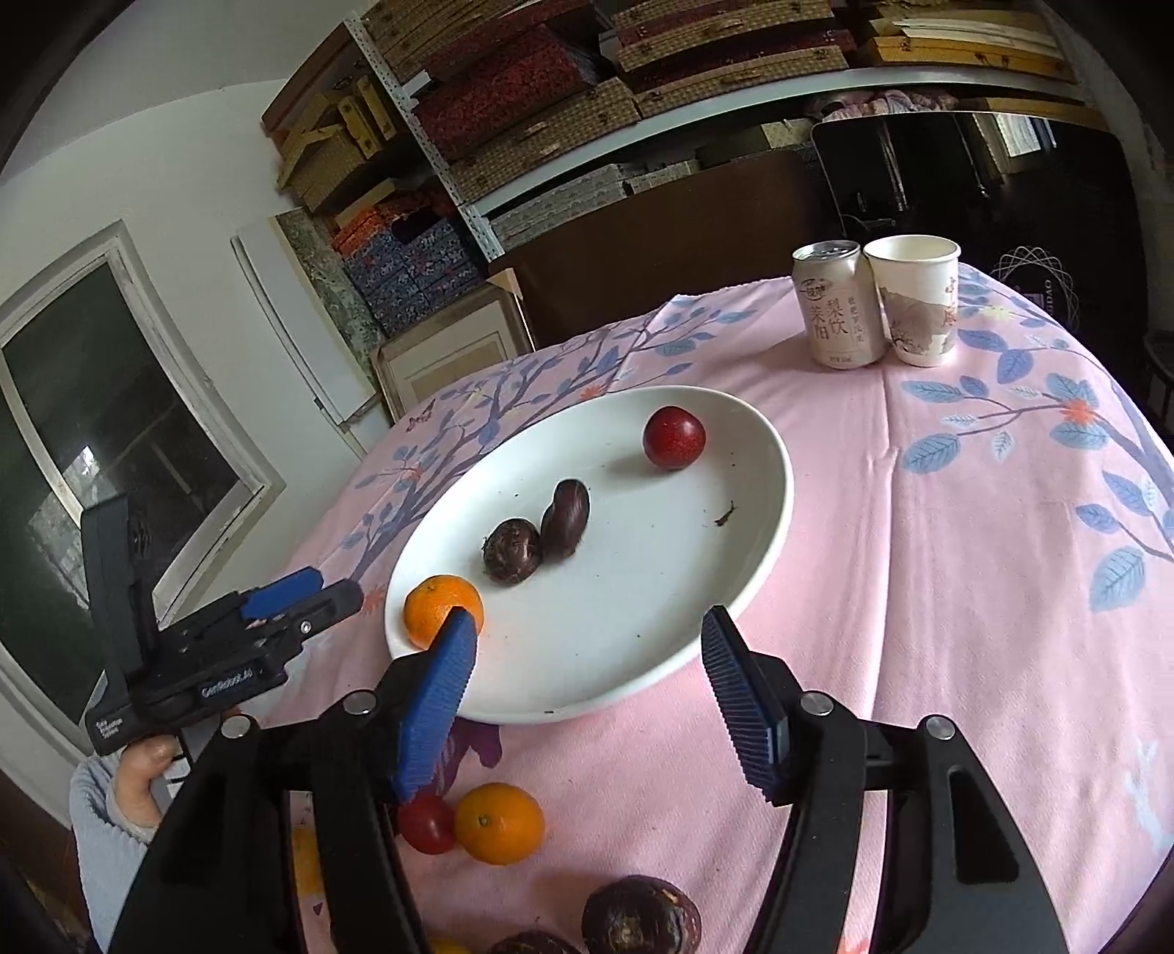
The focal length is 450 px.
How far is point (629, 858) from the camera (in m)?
0.13
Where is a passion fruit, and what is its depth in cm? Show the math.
Location: (512, 551)
Opposite edges: (508, 519), (516, 584)
Span in pixels = √((516 - 508)² + (584 - 519)²) = 65 px
Real span ≈ 4.0 cm
Depth = focal length × real span / span in pixels = 450 × 4.0 / 65 = 27.7 cm
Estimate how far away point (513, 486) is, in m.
0.36
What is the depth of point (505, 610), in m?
0.26
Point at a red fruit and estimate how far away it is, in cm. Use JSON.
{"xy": [426, 824], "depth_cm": 15.2}
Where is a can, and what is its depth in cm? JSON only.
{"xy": [837, 305], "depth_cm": 26.0}
